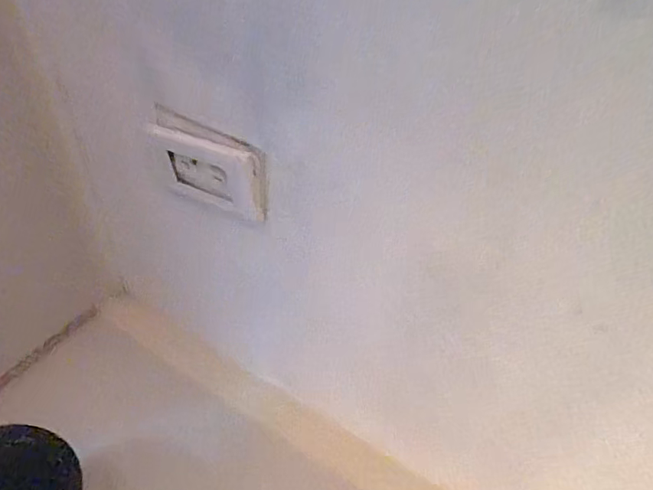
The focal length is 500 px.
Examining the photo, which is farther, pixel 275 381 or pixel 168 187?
pixel 275 381

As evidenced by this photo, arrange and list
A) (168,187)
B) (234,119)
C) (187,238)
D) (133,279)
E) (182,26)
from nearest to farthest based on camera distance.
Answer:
(182,26) → (234,119) → (168,187) → (187,238) → (133,279)

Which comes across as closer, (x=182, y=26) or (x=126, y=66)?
(x=182, y=26)

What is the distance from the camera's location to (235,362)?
0.593 metres

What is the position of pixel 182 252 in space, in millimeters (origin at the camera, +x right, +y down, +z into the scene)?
(-166, 9, 561)

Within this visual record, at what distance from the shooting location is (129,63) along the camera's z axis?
0.416 m

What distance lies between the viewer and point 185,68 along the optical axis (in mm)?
361

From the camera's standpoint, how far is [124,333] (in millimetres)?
640

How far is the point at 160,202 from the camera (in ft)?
1.722

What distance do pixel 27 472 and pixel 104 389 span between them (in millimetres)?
233

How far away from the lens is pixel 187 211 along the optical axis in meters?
0.516

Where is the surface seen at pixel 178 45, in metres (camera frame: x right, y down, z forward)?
(-0.101, -0.136, 0.333)

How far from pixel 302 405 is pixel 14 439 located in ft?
0.965

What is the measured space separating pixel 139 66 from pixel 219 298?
0.880 feet

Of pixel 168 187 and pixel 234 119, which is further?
pixel 168 187

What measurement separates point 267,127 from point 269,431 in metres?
0.353

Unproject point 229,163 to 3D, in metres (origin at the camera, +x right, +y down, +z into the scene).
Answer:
(-0.081, -0.068, 0.409)

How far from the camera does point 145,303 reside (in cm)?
61.4

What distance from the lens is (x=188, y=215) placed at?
519 mm

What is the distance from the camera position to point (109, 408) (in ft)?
2.146

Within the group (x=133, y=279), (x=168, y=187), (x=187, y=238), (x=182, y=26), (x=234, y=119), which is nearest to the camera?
(x=182, y=26)

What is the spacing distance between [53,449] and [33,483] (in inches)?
1.22

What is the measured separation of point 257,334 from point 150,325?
0.495ft
